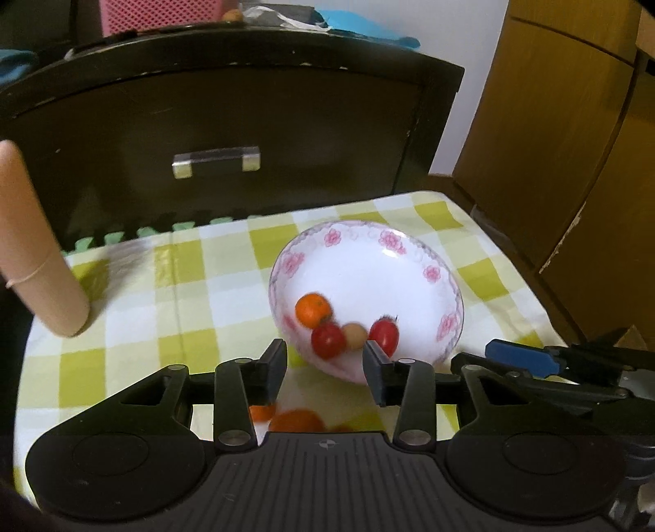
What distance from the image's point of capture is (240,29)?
19.5 cm

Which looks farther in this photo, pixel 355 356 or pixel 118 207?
pixel 118 207

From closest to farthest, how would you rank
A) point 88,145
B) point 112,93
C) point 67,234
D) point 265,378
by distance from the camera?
1. point 265,378
2. point 112,93
3. point 88,145
4. point 67,234

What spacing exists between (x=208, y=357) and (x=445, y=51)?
85.8 centimetres

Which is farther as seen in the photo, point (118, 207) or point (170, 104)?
point (118, 207)

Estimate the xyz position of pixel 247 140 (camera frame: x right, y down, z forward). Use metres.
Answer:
(-0.081, -0.141, 0.285)

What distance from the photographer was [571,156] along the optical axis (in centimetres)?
49.5

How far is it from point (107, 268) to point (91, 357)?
10.6 centimetres

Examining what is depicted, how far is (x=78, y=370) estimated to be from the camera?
0.653ft

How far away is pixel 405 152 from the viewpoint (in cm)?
35.3

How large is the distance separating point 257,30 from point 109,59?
13.8cm

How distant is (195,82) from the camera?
0.220 m

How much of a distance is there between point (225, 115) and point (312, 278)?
0.185 m

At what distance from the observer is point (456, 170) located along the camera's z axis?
0.900 m

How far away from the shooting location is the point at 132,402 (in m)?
0.071

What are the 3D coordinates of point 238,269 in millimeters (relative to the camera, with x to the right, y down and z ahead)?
(-90, -8, 304)

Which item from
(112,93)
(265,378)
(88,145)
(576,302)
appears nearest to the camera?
(265,378)

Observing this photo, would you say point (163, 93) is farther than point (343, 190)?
No

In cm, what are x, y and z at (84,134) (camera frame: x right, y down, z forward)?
(-24.0, -14.1, 20.7)

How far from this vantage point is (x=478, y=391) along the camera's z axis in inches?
3.00

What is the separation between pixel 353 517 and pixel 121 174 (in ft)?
1.129

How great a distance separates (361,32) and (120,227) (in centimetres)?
42.1

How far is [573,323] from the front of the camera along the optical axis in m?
0.554
